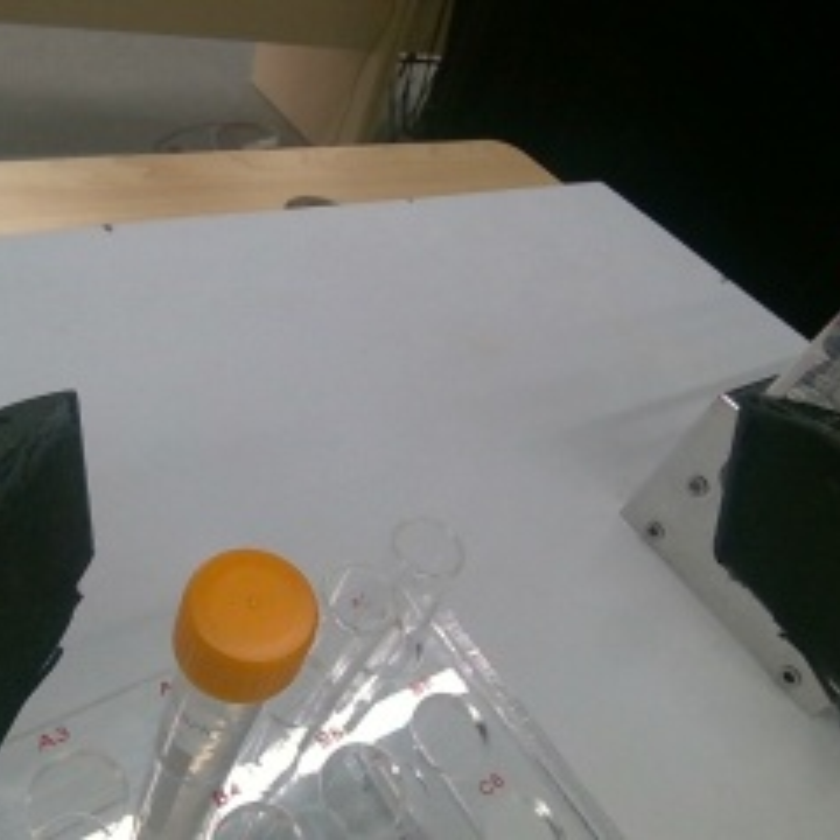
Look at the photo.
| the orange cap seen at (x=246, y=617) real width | 0.019m. |
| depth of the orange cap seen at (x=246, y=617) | 0.112m. |
